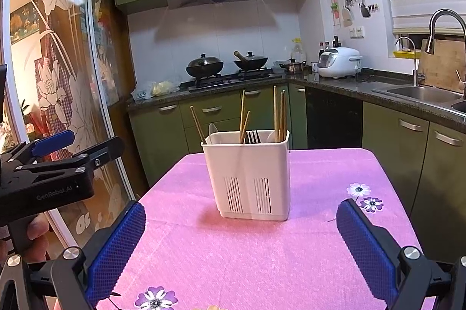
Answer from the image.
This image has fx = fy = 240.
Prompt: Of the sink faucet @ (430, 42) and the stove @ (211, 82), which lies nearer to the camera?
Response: the sink faucet

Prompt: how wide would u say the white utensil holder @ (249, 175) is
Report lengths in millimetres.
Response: Just about 138mm.

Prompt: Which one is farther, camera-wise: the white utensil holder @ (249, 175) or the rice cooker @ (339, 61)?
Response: Farther: the rice cooker

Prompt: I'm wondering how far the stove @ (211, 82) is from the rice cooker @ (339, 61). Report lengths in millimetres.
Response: Straight line: 1007mm.

